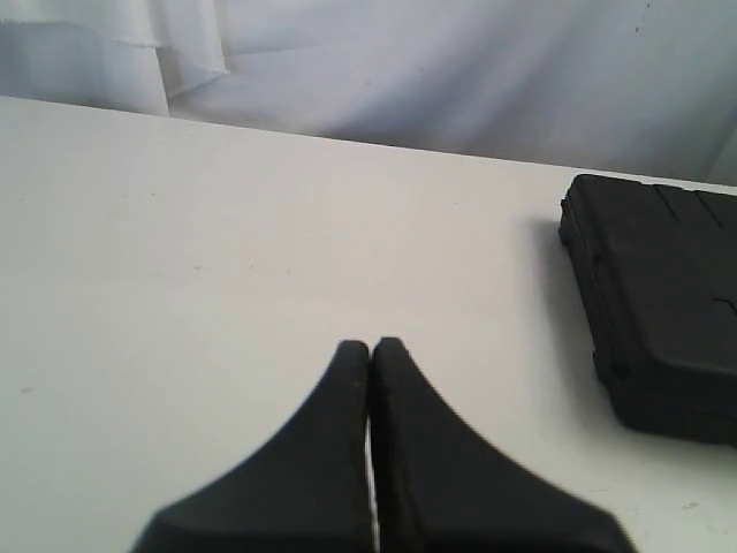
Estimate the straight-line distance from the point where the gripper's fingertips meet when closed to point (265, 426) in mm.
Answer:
231

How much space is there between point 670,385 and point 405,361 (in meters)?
0.281

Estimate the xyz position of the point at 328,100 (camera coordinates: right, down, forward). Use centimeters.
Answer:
(-5.3, -21.3, 80.4)

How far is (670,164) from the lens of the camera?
2.664 ft

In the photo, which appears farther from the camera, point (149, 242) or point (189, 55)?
point (189, 55)

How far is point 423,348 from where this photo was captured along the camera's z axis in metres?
0.397

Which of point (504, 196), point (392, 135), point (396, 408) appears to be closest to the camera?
point (396, 408)

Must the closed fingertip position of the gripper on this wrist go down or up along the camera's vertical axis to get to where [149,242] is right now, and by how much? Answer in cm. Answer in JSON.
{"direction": "up", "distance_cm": 3.9}

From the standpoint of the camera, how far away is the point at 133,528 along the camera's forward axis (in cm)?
27.7

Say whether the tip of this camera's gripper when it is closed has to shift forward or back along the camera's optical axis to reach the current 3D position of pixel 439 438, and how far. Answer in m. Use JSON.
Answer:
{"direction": "back", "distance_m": 0.042}

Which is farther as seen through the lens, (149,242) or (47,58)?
(47,58)

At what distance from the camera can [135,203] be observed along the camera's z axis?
0.521 metres

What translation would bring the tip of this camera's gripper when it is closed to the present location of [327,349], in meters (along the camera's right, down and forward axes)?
(-0.028, 0.036, 0.268)

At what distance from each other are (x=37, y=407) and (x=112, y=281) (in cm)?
11.8

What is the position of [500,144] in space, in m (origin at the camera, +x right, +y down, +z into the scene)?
(0.193, -0.153, 0.818)

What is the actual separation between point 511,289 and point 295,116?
0.479 meters

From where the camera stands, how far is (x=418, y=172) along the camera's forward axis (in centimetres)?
62.8

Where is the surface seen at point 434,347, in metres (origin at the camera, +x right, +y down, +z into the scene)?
(0.048, 0.068, 0.399)

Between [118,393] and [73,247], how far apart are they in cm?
16.8

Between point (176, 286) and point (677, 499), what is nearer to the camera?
point (677, 499)

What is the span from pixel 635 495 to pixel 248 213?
1.218 feet

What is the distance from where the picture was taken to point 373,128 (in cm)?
81.9

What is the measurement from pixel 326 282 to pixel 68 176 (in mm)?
290

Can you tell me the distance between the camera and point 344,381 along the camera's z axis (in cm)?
9.5

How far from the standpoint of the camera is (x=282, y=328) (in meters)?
0.401

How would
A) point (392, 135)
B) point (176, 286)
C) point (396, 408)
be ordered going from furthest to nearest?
1. point (392, 135)
2. point (176, 286)
3. point (396, 408)

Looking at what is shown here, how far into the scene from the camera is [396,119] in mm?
809
